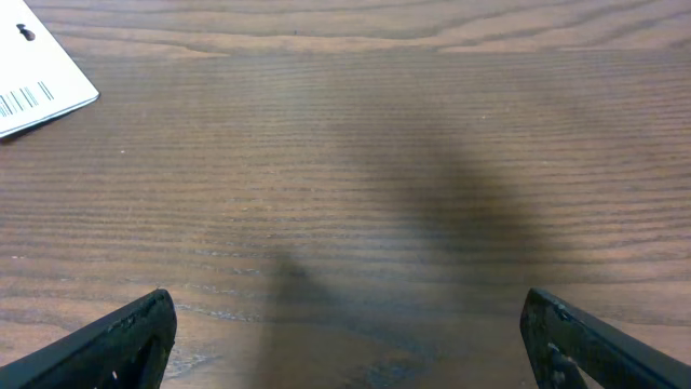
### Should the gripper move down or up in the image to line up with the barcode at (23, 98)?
up

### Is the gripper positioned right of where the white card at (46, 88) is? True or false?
true

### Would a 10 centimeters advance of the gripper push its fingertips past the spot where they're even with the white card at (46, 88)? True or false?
false

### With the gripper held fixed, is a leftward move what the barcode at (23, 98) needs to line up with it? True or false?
false

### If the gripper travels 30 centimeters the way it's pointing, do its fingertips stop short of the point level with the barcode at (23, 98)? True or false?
false

